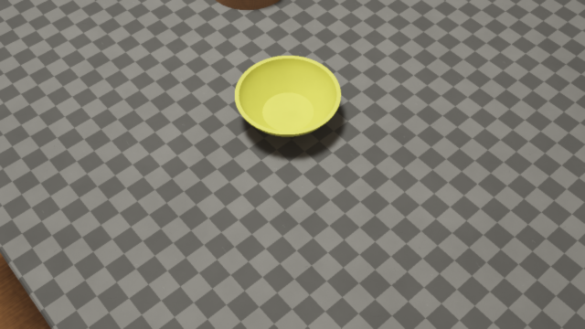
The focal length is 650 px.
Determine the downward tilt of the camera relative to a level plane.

54 deg.

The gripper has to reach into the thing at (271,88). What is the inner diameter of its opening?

0.101 meters.

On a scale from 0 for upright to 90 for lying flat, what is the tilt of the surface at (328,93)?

37 deg.

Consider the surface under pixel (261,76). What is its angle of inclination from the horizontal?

54 deg.

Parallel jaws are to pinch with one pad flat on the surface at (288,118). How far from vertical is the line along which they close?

0 deg.

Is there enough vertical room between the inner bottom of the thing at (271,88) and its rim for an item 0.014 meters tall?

Yes.

